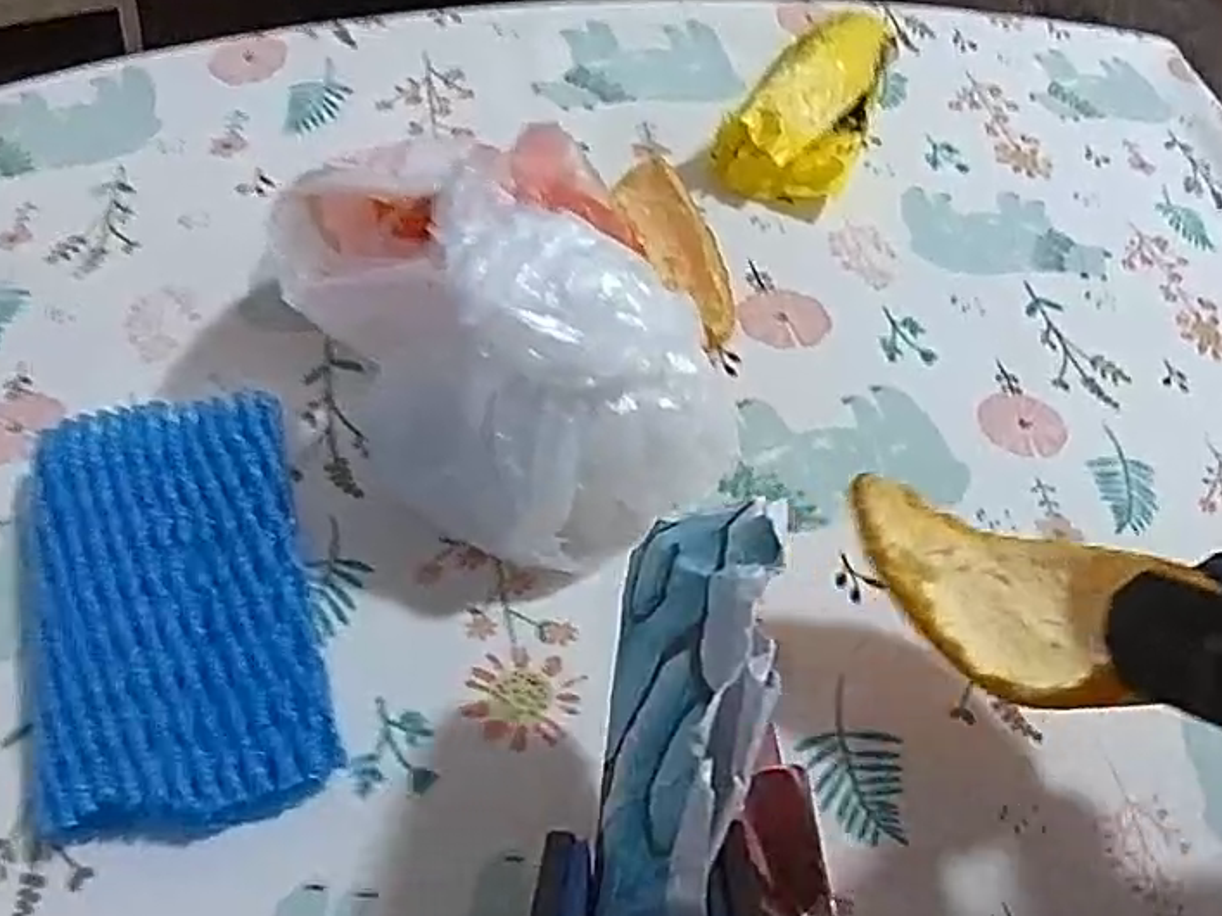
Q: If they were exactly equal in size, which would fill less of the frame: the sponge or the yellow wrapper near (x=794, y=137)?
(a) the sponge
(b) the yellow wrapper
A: (b)
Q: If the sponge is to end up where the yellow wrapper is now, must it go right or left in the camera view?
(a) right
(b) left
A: (a)
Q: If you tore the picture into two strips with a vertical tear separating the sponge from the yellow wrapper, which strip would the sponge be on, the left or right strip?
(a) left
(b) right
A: (a)
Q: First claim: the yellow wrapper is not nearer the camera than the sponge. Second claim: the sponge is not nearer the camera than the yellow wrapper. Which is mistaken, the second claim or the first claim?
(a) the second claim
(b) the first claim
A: (a)
